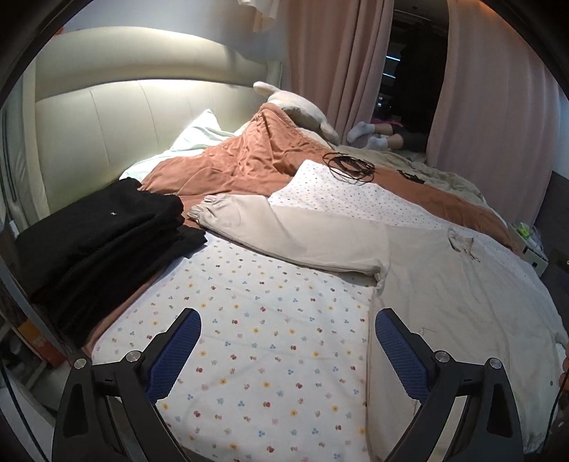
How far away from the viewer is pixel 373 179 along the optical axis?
77.4cm

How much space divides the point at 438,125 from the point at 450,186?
0.562 m

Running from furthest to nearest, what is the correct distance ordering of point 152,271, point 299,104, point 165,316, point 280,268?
point 299,104 > point 280,268 > point 152,271 > point 165,316

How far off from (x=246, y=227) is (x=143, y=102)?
0.669 meters

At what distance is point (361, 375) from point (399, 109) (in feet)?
7.172

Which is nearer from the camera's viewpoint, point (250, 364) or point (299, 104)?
point (250, 364)

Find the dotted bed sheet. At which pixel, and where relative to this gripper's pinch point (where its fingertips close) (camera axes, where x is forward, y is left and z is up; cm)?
(256, 320), offset (15.3, 4.2, -6.7)

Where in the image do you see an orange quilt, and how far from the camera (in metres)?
(242, 167), 0.803 metres

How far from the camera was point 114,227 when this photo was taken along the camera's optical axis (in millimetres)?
244

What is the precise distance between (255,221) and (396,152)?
125.3 centimetres

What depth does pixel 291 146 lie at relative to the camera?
816 millimetres

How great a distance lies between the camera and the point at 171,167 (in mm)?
586

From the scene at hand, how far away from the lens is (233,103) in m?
1.004

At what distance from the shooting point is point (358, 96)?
1219 millimetres

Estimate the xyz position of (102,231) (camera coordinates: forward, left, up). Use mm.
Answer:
(229, 265, 20)

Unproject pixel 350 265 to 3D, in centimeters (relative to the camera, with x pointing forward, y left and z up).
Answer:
(37.8, -11.3, -3.5)

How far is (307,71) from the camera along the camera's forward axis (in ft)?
4.062

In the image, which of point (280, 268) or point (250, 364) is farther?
point (280, 268)

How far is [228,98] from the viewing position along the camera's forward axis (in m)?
0.963
